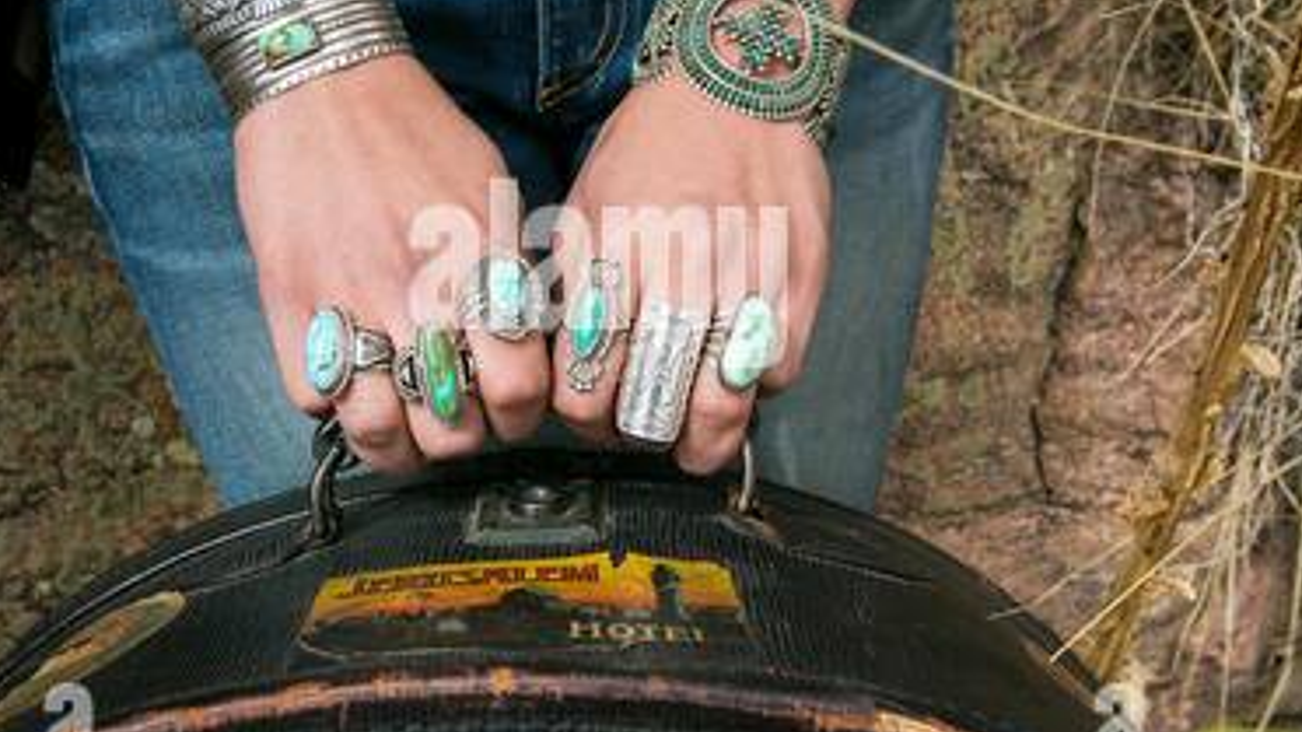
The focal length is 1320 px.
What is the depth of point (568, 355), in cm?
38.1
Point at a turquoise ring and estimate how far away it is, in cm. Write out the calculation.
Pixel: (593, 323)
Opposite edges: (582, 390), (607, 260)
Apparent size = √((607 - 582)² + (390 - 260)²) = 132 px
True size ≈ 3.7 cm
Distance from the camera = focal length · true size / apparent size = 1320 · 3.7 / 132 = 37.0 cm
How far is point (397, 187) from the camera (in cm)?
38.4
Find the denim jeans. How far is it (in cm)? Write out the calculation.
Pixel: (530, 82)
Opposite edges: (61, 96), (943, 131)
Apparent size = √((943 - 61)² + (131 - 96)²) = 883 px
True size ≈ 31.9 cm
Distance from the camera = focal length · true size / apparent size = 1320 · 31.9 / 883 = 47.7 cm
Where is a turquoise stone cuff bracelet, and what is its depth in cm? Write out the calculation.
Pixel: (750, 40)
Opposite edges: (656, 5), (841, 75)
Apparent size = √((841 - 656)² + (75 - 5)²) = 198 px
True size ≈ 6.3 cm
Distance from the camera = focal length · true size / apparent size = 1320 · 6.3 / 198 = 42.0 cm
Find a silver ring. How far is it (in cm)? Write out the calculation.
Pixel: (659, 373)
Opposite edges: (642, 439), (677, 309)
Apparent size = √((677 - 642)² + (439 - 309)²) = 135 px
True size ≈ 3.9 cm
Distance from the camera = focal length · true size / apparent size = 1320 · 3.9 / 135 = 38.1 cm
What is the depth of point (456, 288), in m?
0.38
